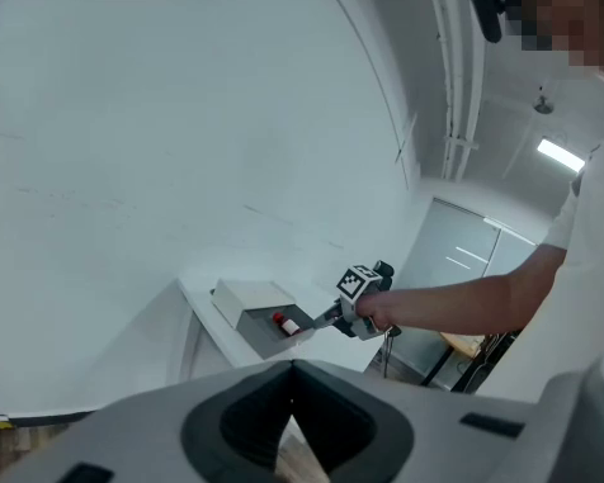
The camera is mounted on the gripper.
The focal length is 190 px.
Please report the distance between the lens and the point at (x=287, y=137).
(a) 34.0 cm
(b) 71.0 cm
b
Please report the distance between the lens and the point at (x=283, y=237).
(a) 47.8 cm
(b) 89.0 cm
b
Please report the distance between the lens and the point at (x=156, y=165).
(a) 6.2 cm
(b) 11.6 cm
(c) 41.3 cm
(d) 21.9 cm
c
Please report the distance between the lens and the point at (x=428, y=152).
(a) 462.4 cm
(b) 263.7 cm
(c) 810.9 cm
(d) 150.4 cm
b
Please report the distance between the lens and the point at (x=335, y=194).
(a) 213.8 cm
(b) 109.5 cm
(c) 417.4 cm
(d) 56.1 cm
b
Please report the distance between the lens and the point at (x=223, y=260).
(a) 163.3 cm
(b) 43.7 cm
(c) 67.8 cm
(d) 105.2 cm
c
